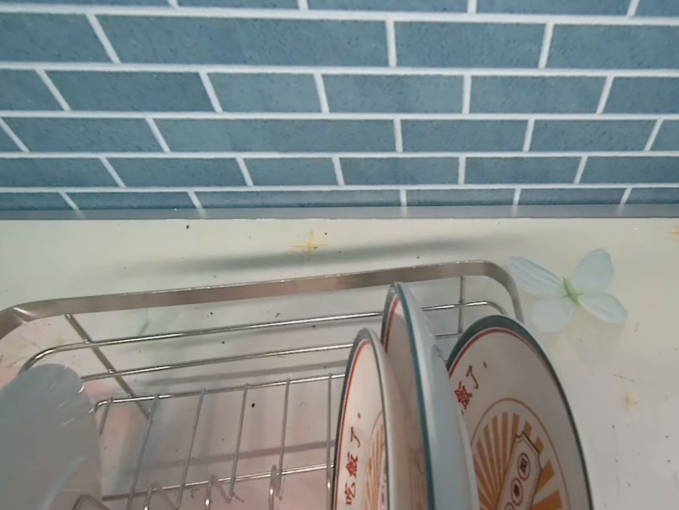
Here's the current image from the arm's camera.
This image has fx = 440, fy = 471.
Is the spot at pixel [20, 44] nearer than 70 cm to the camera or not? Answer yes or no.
Yes
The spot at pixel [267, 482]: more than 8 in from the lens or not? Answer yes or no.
Yes
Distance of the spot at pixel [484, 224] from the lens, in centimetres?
44.3 cm from the camera.
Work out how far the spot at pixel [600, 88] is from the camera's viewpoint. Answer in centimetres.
It's 36.2 cm away.
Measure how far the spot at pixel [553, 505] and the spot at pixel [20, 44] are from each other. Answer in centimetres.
It comes to 48.4 cm.
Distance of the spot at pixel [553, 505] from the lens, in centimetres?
Looks like 16.3 cm.
